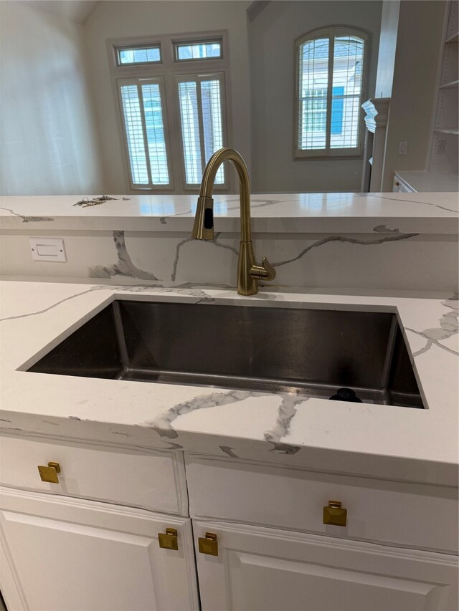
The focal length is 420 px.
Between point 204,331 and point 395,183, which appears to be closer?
point 204,331

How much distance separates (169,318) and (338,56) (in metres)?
5.78

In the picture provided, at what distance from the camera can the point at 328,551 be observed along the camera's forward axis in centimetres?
70

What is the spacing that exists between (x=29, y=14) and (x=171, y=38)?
1.76 metres

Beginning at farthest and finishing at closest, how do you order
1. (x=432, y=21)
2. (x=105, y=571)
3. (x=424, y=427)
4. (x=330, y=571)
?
(x=432, y=21), (x=105, y=571), (x=330, y=571), (x=424, y=427)

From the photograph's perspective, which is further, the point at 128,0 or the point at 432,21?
the point at 128,0

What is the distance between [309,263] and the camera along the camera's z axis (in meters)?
1.10

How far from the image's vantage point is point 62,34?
5406 millimetres

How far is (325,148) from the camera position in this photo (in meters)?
5.99

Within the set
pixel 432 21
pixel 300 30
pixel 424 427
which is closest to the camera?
pixel 424 427

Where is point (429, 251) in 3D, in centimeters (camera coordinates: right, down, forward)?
(49, -13, 103)

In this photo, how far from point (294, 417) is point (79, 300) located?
69 centimetres

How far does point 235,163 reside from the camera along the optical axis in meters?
0.95

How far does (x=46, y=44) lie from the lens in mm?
5125

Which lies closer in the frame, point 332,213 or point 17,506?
point 17,506

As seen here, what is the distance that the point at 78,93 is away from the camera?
19.1ft

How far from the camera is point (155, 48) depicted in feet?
19.1

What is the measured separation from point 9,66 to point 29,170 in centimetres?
108

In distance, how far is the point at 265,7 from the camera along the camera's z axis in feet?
18.0

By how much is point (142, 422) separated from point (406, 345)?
548mm

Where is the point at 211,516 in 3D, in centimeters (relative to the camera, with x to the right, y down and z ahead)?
(-3, 37, 73)

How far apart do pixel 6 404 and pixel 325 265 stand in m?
0.79

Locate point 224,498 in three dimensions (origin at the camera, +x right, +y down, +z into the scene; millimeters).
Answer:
(-8, 324, 701)
